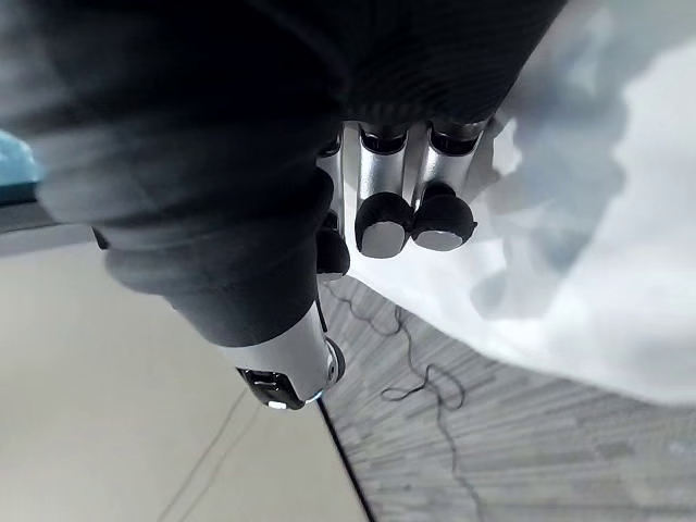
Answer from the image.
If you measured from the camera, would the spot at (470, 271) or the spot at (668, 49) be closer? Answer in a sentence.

Measured from the camera, the closer of the spot at (470, 271) and the spot at (668, 49) is the spot at (668, 49).

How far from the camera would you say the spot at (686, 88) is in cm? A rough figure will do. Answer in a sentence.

Seen from the camera, the spot at (686, 88) lies at a depth of 9 cm.

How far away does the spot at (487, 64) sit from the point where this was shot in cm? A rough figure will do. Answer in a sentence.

The spot at (487, 64) is at a depth of 7 cm.

